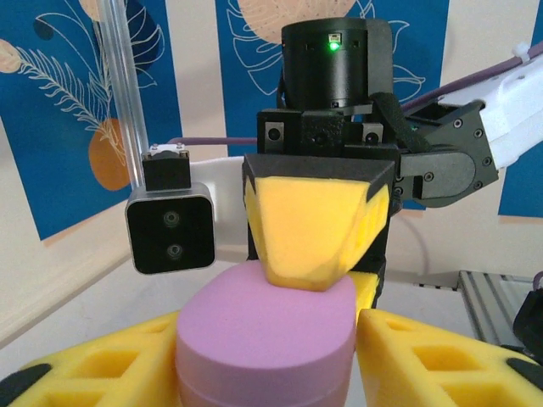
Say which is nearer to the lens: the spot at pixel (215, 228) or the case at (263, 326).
the case at (263, 326)
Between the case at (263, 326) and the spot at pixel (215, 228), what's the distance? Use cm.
11.9 centimeters
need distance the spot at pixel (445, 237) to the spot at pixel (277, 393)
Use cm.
69.3 centimeters
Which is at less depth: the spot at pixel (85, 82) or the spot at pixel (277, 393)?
the spot at pixel (277, 393)
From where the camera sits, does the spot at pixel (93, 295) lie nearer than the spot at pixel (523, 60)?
no
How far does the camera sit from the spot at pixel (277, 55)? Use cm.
64.5 centimeters
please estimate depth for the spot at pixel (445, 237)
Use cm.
66.1 centimeters
